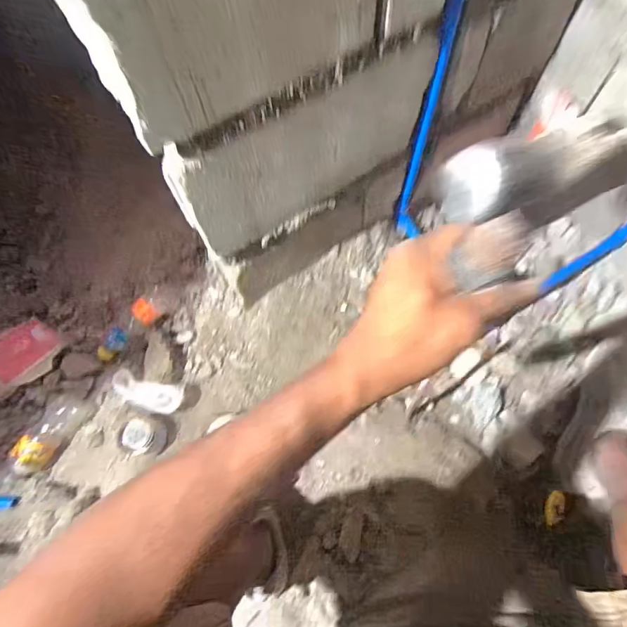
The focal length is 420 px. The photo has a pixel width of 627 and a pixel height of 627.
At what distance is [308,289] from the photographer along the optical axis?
822 mm

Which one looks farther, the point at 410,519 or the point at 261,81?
the point at 410,519

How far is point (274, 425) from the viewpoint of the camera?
235 millimetres

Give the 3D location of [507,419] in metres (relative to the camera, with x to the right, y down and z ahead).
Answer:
(0.363, 0.199, 0.755)

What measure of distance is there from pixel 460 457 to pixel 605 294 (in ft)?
1.547

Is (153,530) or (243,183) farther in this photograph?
(243,183)

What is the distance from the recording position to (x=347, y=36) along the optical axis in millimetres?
454

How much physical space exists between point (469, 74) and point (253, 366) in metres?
0.624

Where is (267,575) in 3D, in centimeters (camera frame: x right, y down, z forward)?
(-6.9, 40.1, 63.8)

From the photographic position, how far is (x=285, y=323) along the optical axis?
2.689 feet

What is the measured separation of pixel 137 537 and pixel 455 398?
0.716 meters

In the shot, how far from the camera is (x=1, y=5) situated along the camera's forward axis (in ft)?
2.671

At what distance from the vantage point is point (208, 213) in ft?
1.768

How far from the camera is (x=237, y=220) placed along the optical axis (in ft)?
1.909

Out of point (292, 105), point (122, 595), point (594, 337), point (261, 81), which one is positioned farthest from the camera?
point (594, 337)

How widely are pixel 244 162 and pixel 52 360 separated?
61.5 cm

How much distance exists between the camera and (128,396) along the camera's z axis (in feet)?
2.738

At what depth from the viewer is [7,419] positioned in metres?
0.826

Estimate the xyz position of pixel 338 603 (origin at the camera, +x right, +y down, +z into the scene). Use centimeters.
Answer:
(4.2, 47.5, 67.5)

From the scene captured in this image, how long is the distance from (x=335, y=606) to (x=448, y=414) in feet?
1.267

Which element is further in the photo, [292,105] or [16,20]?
[16,20]

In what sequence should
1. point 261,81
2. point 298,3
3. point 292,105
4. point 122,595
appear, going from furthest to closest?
point 292,105 → point 261,81 → point 298,3 → point 122,595

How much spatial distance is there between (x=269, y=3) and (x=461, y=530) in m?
0.754
